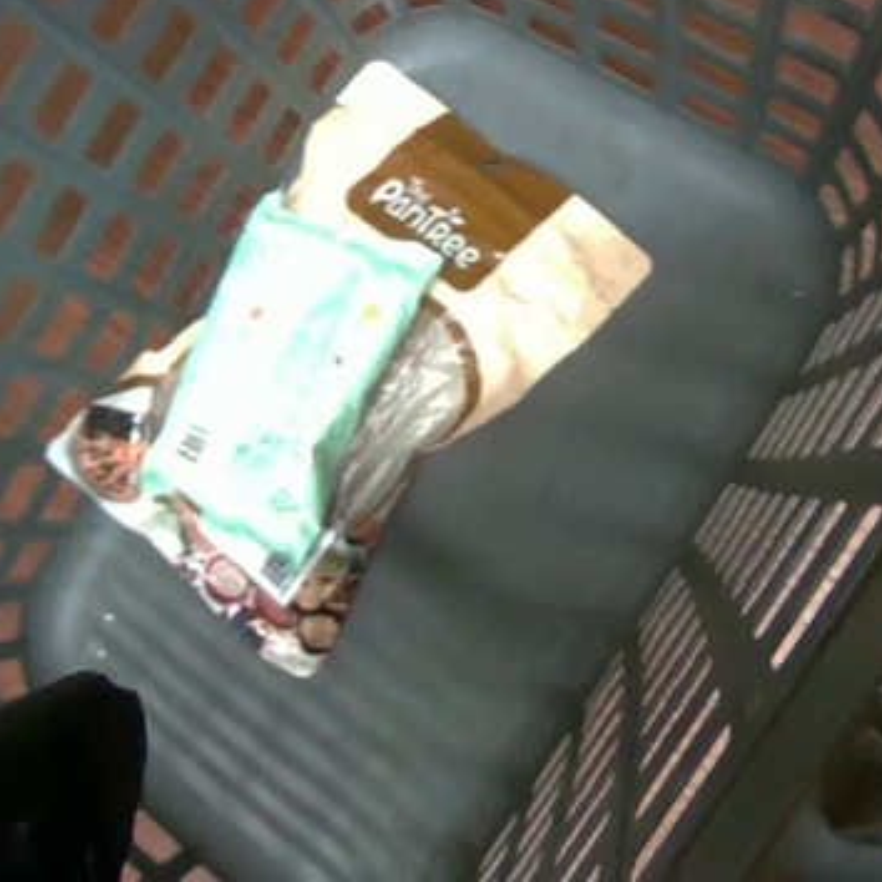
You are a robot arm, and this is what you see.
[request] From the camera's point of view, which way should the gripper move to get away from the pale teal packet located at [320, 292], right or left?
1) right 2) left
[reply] 1
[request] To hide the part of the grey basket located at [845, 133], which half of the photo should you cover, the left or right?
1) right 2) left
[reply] 1
